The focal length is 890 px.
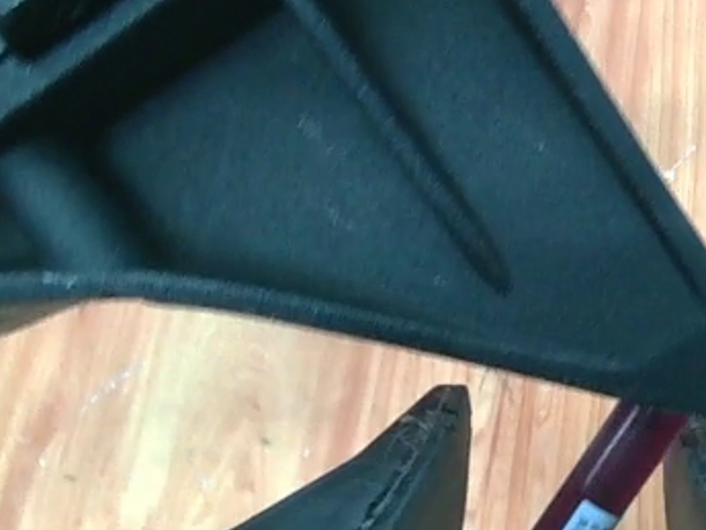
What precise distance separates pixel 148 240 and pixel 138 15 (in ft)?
0.09

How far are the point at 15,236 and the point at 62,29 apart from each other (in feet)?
0.10

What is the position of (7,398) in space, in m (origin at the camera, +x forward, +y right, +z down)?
(0.396, -0.135, 0.055)

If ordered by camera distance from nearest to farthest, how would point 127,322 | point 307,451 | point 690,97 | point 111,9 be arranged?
point 111,9 < point 690,97 < point 307,451 < point 127,322

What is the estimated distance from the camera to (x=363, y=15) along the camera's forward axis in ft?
0.36

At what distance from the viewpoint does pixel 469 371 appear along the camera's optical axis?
0.29 metres

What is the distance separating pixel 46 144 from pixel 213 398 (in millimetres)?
236

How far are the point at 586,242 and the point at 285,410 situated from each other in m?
0.23

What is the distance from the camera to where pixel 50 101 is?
0.11m

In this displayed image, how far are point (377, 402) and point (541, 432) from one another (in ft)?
0.20

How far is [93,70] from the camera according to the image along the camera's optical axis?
0.11m

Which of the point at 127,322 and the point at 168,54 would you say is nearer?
the point at 168,54

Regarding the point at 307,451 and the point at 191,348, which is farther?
the point at 191,348

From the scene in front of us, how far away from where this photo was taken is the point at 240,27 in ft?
0.37

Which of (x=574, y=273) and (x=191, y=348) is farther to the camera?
(x=191, y=348)

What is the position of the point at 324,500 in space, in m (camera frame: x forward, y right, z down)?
(0.097, -0.003, 0.025)

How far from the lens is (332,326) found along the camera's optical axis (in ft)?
0.36

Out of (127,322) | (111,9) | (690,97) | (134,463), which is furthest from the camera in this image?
(127,322)

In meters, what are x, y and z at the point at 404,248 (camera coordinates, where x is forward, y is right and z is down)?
(0.112, 0.007, -0.002)

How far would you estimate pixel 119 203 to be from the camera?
0.12 meters

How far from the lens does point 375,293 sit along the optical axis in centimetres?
11.3

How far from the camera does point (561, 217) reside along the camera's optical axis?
0.11 meters
